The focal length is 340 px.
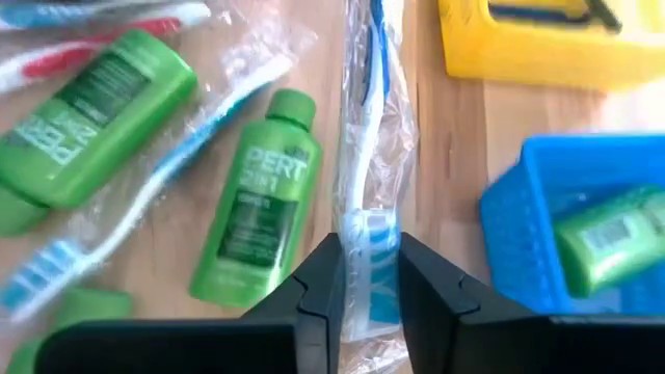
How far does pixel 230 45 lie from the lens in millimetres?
178

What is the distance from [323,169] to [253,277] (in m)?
0.066

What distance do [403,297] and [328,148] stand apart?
102 mm

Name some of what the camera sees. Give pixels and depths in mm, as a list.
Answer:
- blue basket [507,226]: 145 mm
- packaged toothbrush [366,156]: 100 mm

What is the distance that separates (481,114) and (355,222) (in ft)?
0.471

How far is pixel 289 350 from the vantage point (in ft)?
0.114

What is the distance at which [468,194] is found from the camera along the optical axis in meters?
0.185

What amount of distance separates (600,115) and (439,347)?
0.228 metres

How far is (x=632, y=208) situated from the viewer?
6.73 inches

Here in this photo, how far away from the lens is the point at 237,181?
134 mm

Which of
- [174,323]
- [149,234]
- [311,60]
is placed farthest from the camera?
[311,60]

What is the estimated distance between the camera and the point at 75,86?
133mm

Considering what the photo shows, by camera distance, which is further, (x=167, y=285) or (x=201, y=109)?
(x=201, y=109)

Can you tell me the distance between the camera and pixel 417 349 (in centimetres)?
7.9

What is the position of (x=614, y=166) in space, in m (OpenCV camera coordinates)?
(0.134, -0.010, 0.162)

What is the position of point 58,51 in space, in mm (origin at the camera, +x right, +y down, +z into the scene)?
(-127, -62, 151)

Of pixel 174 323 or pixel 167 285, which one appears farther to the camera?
pixel 167 285

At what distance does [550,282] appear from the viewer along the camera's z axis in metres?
0.119
